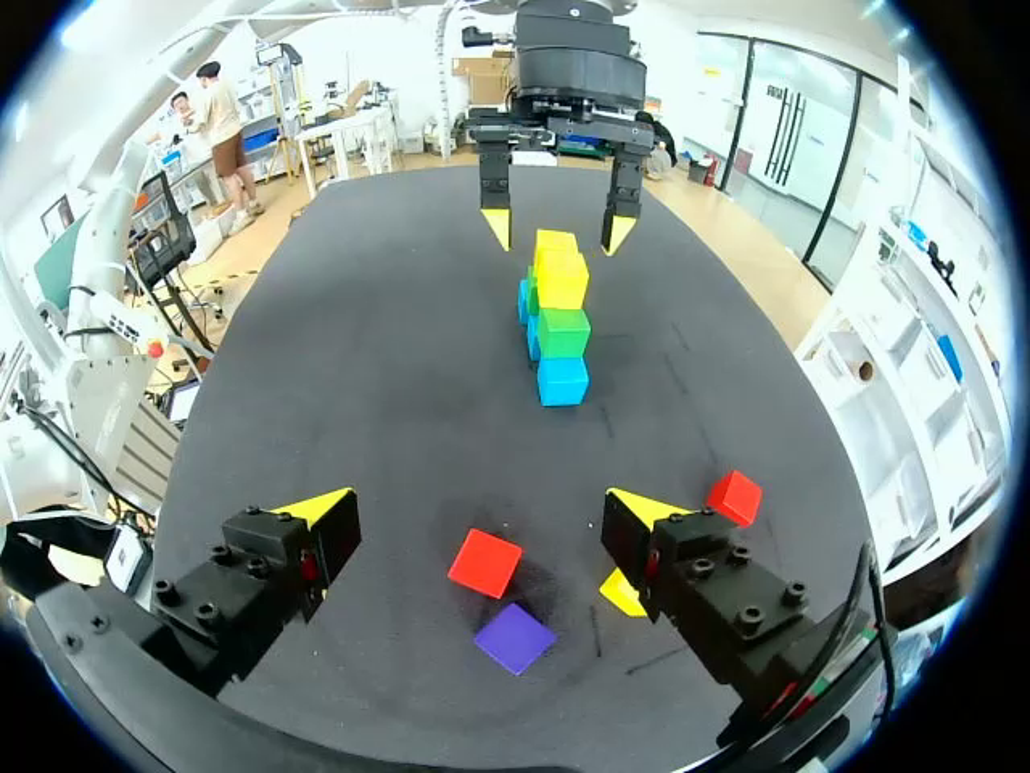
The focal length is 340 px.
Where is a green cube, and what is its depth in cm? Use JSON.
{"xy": [564, 326], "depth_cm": 22.5}
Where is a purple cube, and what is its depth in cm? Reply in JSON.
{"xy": [512, 636], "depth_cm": 13.0}
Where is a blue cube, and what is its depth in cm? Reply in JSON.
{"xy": [564, 379], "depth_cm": 23.5}
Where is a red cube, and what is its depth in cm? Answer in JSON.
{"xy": [485, 564], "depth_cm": 15.6}
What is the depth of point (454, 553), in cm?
18.6
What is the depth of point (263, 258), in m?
1.881
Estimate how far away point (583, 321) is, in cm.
22.8
